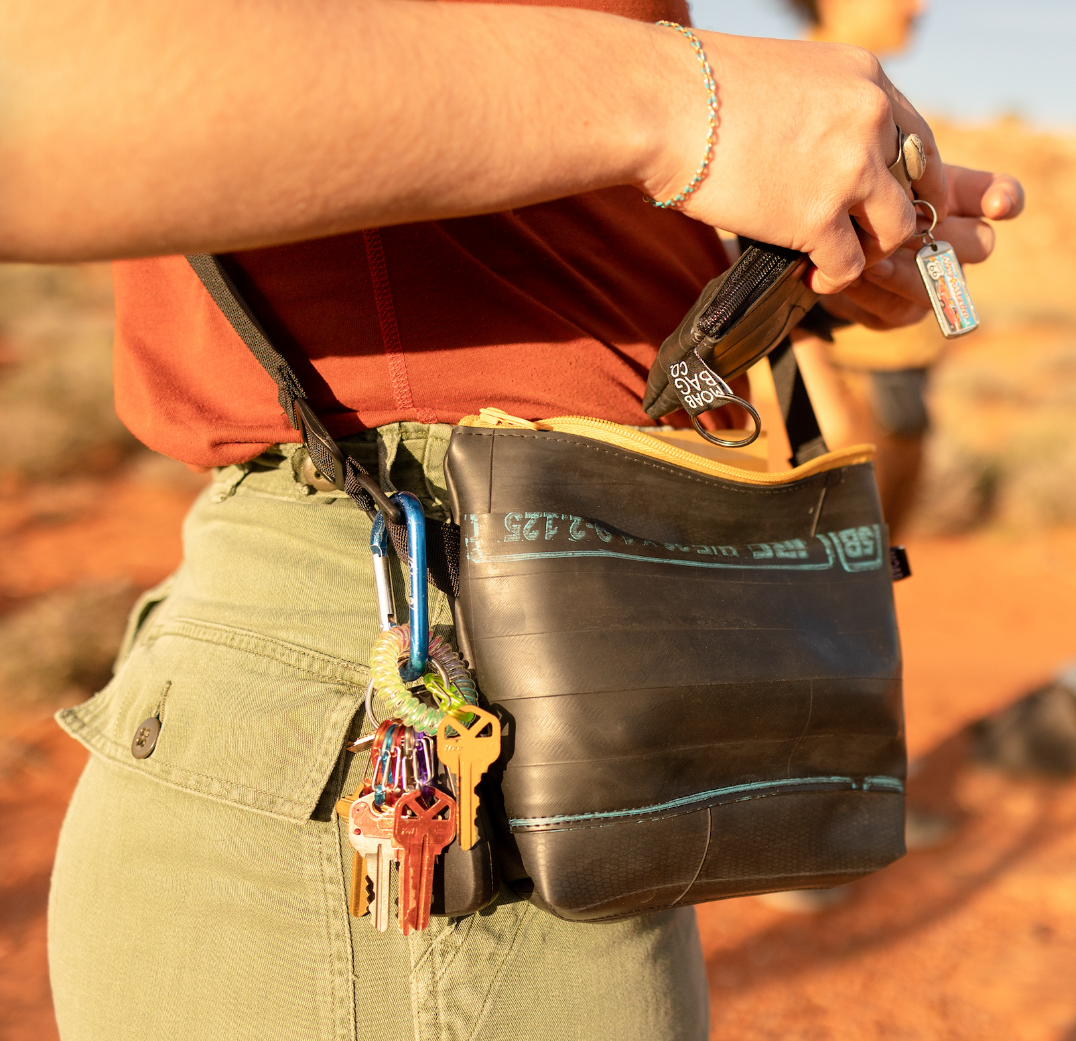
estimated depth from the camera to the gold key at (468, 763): 0.54 meters.
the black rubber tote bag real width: 0.22 meters.
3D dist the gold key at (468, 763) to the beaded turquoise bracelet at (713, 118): 0.25 meters.
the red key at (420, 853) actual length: 0.06 meters.
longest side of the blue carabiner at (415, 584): 0.07 meters.
